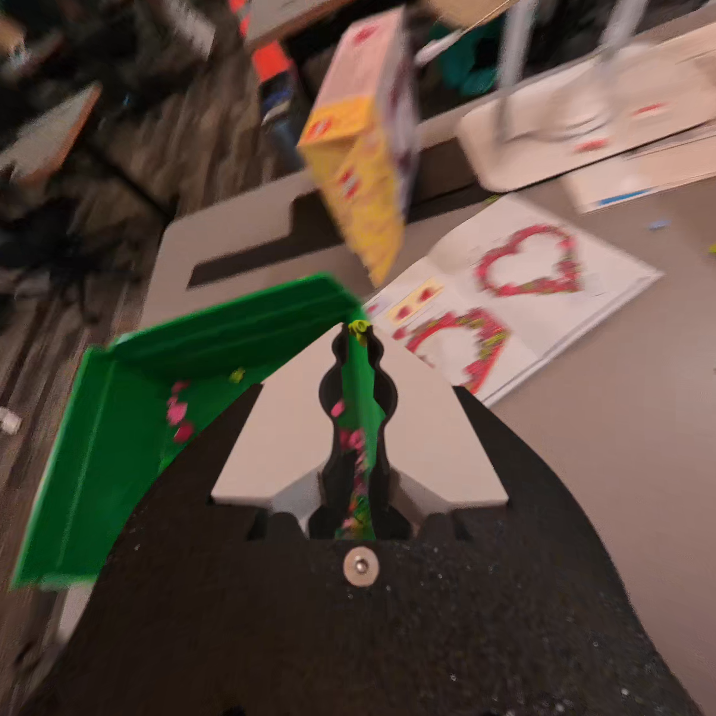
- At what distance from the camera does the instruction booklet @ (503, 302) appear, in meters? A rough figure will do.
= 0.29
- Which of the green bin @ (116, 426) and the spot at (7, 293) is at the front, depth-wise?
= green bin @ (116, 426)
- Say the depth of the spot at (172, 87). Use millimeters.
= 3208
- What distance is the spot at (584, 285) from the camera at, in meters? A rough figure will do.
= 0.27
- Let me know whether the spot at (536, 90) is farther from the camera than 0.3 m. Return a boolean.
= True
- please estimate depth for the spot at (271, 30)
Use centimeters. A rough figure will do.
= 111
